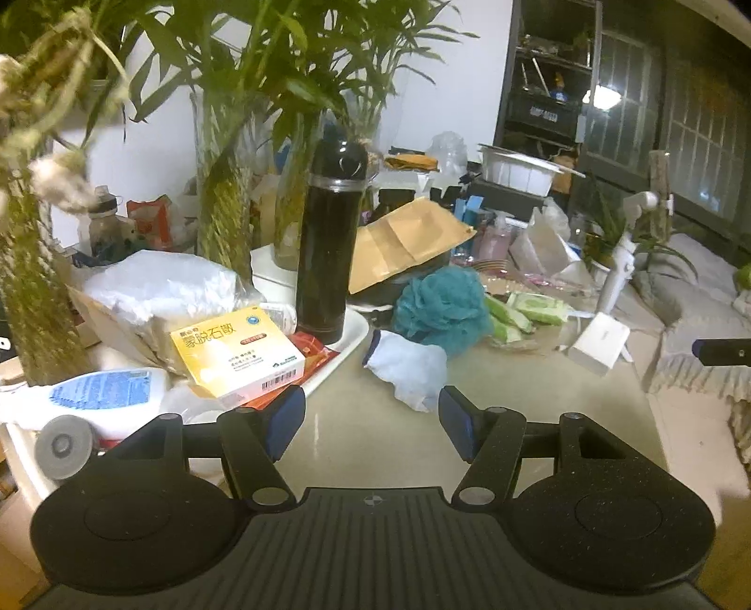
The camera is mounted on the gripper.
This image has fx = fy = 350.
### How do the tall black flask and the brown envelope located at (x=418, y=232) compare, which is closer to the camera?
The tall black flask.

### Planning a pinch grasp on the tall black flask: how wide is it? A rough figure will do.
6cm.

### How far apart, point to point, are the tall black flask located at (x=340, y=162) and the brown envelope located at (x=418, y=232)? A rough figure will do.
21cm.

